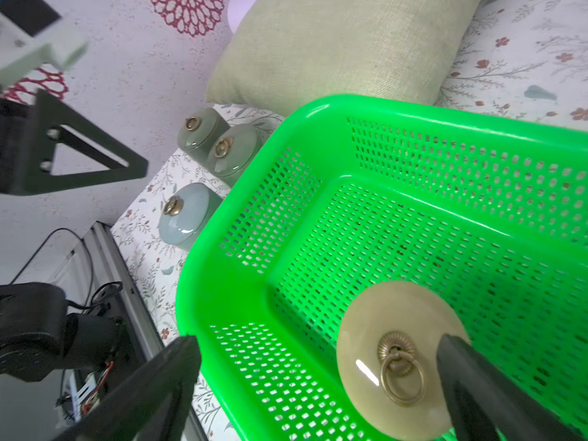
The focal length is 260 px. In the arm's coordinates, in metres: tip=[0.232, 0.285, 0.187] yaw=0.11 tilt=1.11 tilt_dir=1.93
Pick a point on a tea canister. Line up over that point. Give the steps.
Tea canister: pixel (399, 359)
Going straight down, the gripper lands at: (373, 367)
Gap right in the image: about 0.014 m
Gap up in the image: about 0.003 m
Image right, in the arm's axes = (cos(yaw), sin(yaw)) = (cos(0.11), sin(0.11)) = (0.994, 0.110)
Image up, in the arm's axes = (-sin(yaw), cos(yaw)) = (-0.110, 0.994)
Move = gap right * image right + gap up * image up = 0.014 * (0.994, 0.110) + 0.003 * (-0.110, 0.994) = (0.014, 0.005) m
New position = tip + move = (0.232, 0.285) + (0.014, 0.005) = (0.246, 0.290) m
Distance to move = sqrt(0.014^2 + 0.005^2) = 0.015 m
Lined up before moving (within 0.02 m)? 0.015 < 0.02, so yes
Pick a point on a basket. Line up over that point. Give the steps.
Basket: pixel (431, 113)
Going straight down, the gripper lands at: (373, 367)
Gap right in the image: about 0.069 m
Gap up in the image: about 0.172 m
Image right, in the arm's axes = (cos(yaw), sin(yaw)) = (cos(0.11), sin(0.11)) = (0.994, 0.110)
Image up, in the arm's axes = (-sin(yaw), cos(yaw)) = (-0.110, 0.994)
Move = gap right * image right + gap up * image up = 0.069 * (0.994, 0.110) + 0.172 * (-0.110, 0.994) = (0.050, 0.179) m
New position = tip + move = (0.232, 0.285) + (0.050, 0.179) = (0.282, 0.464) m
Distance to move = sqrt(0.050^2 + 0.179^2) = 0.186 m
Lined up before moving (within 0.02 m)? 0.186 >= 0.02, so no
